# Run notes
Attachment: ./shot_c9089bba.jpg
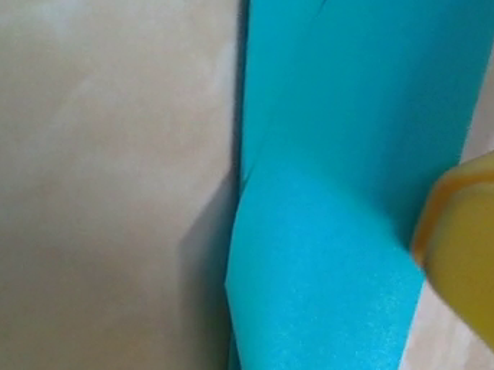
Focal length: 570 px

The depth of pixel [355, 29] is 8.1 centimeters.
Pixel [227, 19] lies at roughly 6.8 centimeters from the camera.
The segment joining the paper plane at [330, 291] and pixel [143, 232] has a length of 3.7 centimeters.
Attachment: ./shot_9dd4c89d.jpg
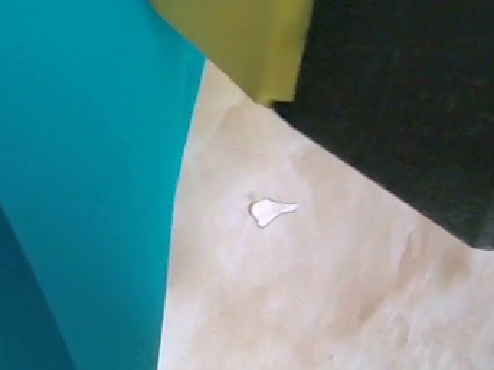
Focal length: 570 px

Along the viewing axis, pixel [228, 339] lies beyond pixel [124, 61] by 3.4 centimeters.
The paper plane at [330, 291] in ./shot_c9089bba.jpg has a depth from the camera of 8.9 centimeters.
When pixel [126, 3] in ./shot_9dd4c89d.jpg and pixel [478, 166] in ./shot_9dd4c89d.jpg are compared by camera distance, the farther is pixel [126, 3] in ./shot_9dd4c89d.jpg.
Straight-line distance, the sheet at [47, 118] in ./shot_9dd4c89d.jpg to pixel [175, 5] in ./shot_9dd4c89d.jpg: 2.6 centimeters.
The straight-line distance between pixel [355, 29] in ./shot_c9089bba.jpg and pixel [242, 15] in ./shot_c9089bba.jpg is 1.9 centimeters.
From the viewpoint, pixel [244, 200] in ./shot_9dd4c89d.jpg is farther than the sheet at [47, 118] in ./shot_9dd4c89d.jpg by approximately 3.8 centimeters.
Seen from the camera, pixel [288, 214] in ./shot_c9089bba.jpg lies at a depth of 8.1 centimeters.
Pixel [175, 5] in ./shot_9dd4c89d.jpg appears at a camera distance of 9.1 centimeters.
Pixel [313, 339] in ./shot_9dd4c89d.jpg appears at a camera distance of 15.8 centimeters.
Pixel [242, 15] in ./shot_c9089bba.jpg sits 7.0 centimeters from the camera.
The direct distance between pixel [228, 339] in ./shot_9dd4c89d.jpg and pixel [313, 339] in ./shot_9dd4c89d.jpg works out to 3.6 centimeters.
